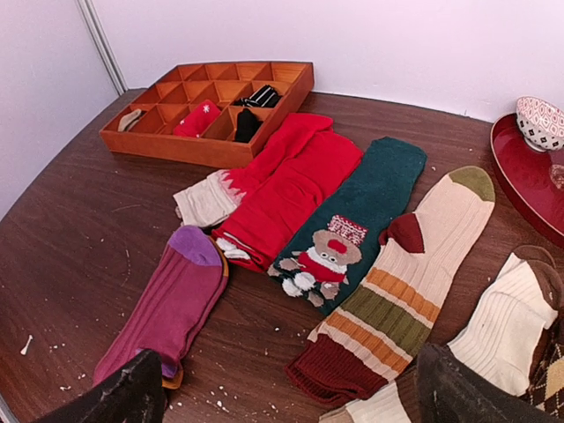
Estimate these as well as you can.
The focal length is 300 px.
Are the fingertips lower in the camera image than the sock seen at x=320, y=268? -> Yes.
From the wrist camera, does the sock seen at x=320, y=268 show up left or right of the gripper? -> Right.
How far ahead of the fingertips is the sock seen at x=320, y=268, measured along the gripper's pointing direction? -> 184 millimeters.
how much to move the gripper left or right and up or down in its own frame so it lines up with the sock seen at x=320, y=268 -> 33 millimeters right; 84 millimeters down.
